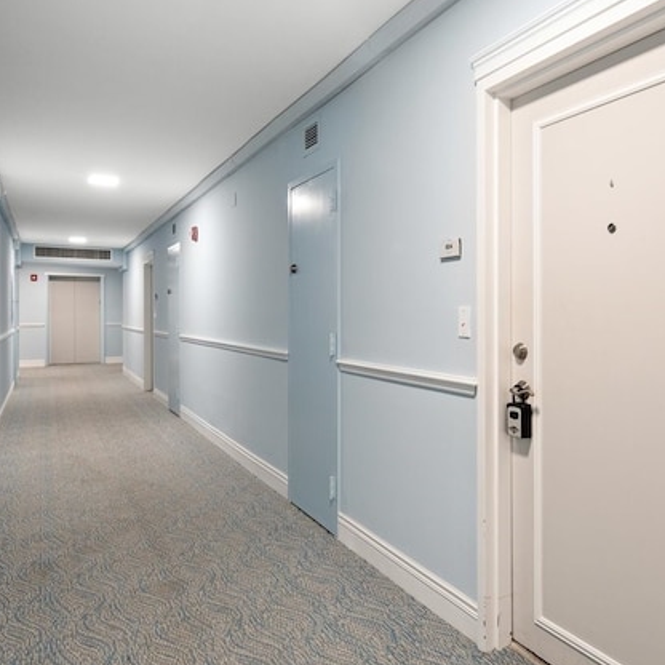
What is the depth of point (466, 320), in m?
2.307
